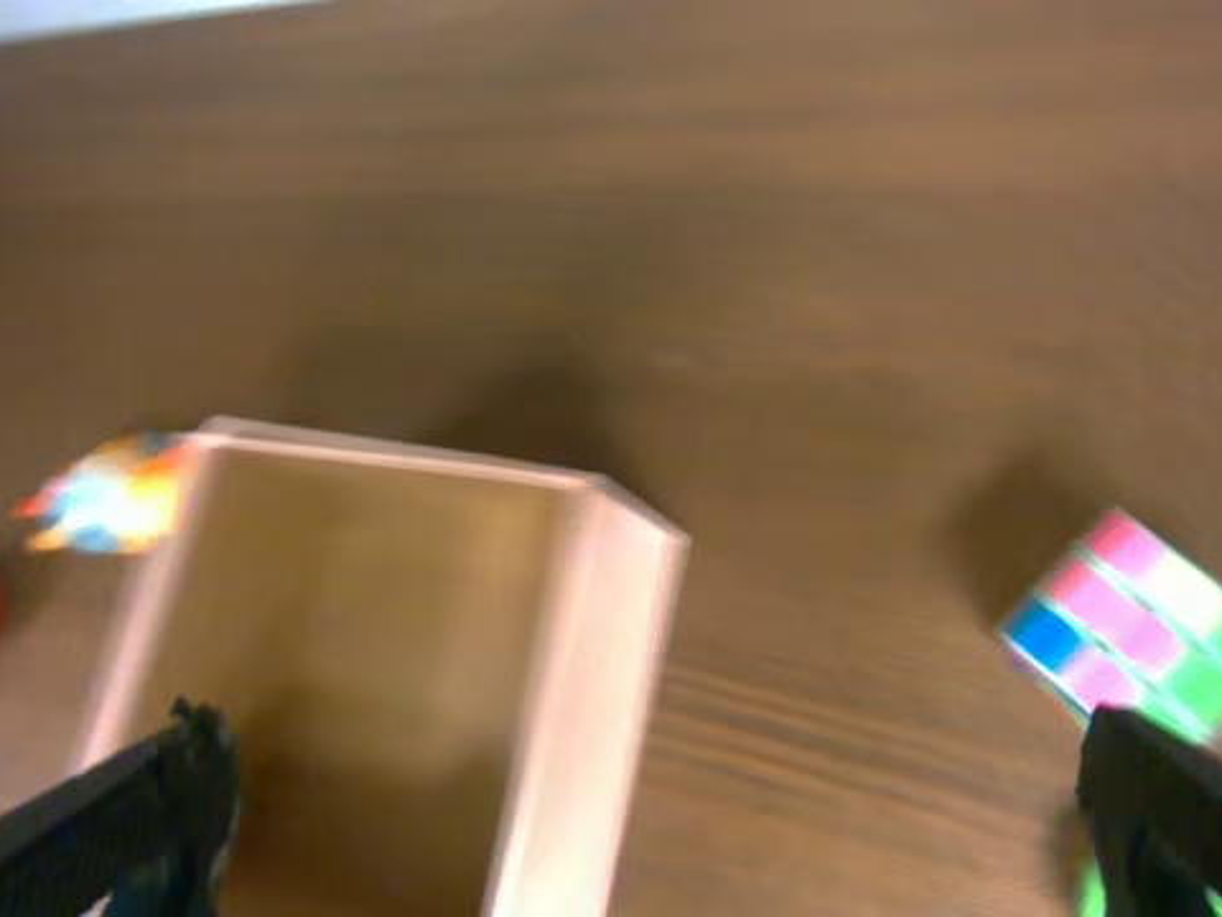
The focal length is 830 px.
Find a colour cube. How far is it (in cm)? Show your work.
Location: (1131, 632)
Edges: (1081, 714), (1209, 579)
Apparent size = sqrt((1209 - 1081)^2 + (714 - 579)^2) = 186 px
Actual size ≈ 5.6 cm
Distance from the camera = focal length * actual size / apparent size = 830 * 5.6 / 186 = 25.0 cm
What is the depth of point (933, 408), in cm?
34.1
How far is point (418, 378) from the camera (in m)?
0.433
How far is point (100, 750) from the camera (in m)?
0.327
